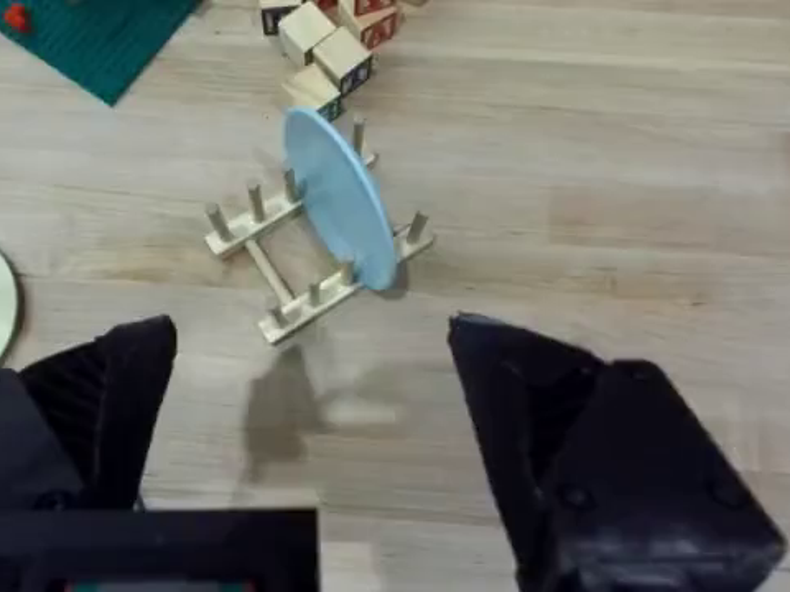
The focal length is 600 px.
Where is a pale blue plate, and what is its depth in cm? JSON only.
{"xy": [343, 203], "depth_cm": 33.9}
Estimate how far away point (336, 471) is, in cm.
37.6
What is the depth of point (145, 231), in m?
0.41
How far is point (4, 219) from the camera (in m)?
0.42
